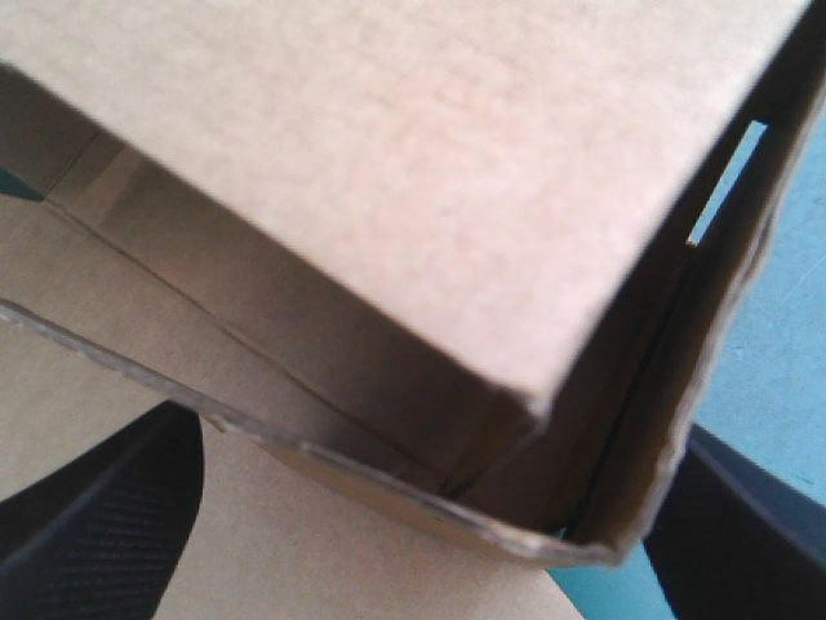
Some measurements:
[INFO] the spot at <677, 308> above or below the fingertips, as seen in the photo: above
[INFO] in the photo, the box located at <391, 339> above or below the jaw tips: above
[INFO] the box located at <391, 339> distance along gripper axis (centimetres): 13.2
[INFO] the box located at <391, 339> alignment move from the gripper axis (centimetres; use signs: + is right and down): (-1.0, 4.2)
